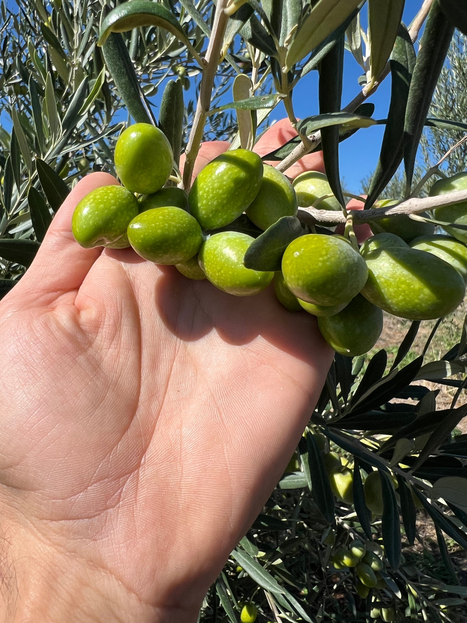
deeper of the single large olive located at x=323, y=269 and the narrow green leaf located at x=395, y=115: The narrow green leaf
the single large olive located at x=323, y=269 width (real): 20mm
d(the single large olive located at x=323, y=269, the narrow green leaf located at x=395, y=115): 69mm
